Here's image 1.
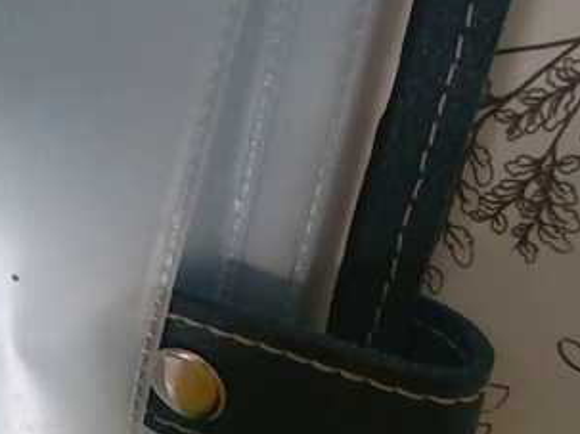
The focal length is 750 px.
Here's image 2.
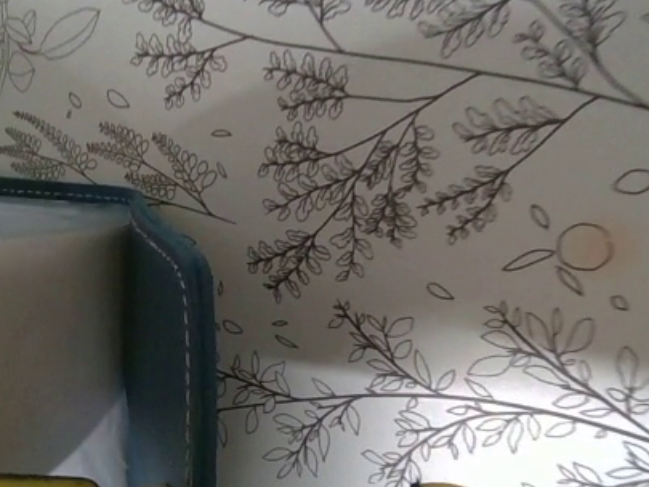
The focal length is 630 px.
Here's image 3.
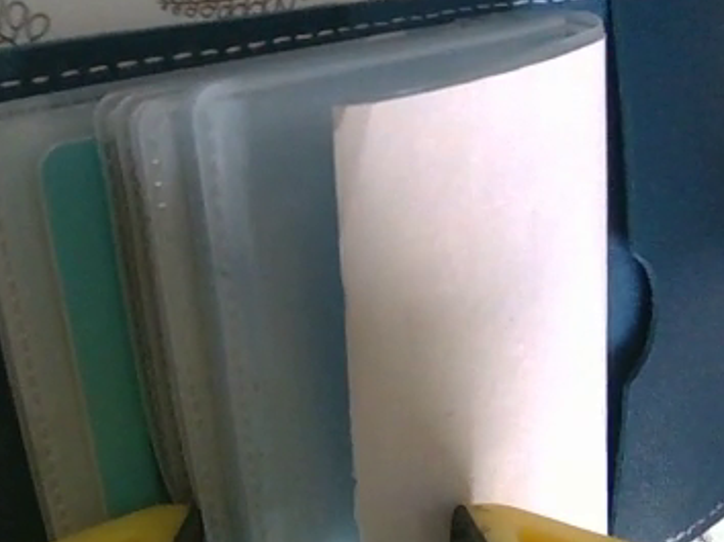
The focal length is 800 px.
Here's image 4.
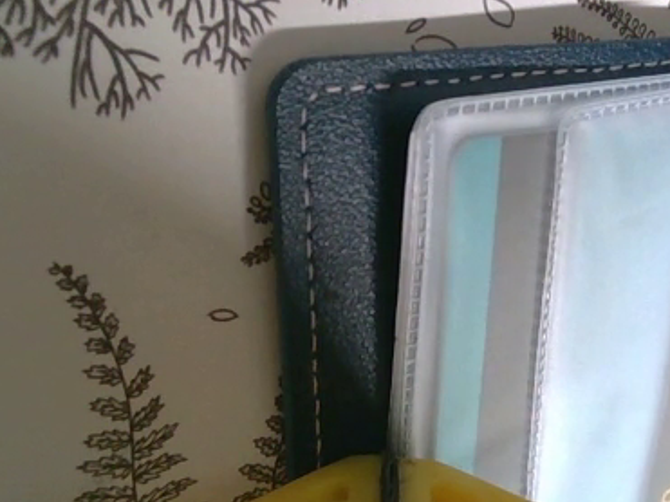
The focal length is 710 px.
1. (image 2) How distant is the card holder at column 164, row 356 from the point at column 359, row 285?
approximately 0.043 meters
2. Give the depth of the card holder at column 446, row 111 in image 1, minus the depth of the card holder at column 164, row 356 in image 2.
-0.039 meters
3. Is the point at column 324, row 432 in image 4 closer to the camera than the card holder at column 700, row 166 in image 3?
yes
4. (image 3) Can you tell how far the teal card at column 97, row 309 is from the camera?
approximately 0.080 meters
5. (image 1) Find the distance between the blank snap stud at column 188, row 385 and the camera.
approximately 0.079 meters
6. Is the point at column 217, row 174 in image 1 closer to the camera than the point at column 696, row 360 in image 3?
yes
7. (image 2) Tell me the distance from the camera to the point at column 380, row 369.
approximately 0.135 meters
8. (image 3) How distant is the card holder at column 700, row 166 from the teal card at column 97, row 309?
approximately 0.101 meters
